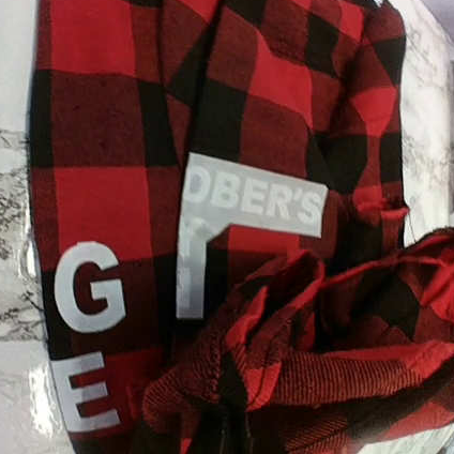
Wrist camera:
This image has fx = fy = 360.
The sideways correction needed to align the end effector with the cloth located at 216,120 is 0.9 cm left.
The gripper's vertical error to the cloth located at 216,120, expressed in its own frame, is 6.0 cm up.
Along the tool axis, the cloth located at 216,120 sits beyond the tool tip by 9.5 cm.
